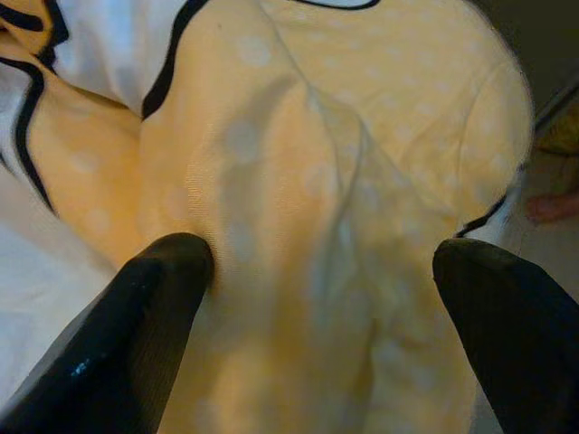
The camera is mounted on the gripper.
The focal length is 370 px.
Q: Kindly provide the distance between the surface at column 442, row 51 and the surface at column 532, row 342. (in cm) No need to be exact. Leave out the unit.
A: 26
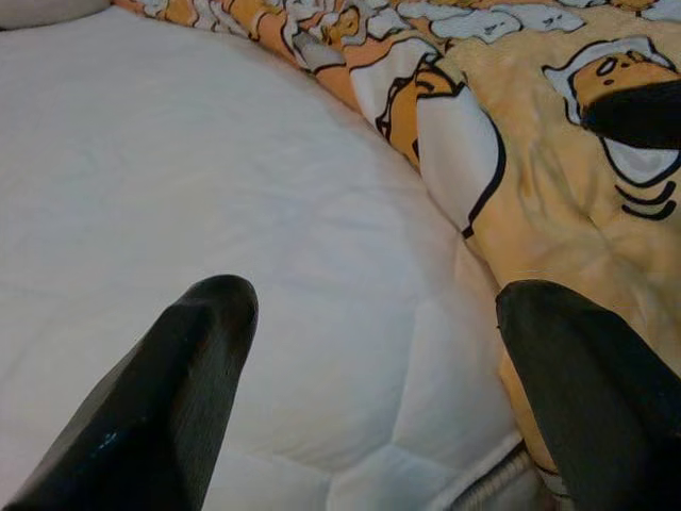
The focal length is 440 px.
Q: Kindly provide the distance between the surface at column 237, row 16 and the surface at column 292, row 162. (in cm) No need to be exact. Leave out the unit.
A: 37
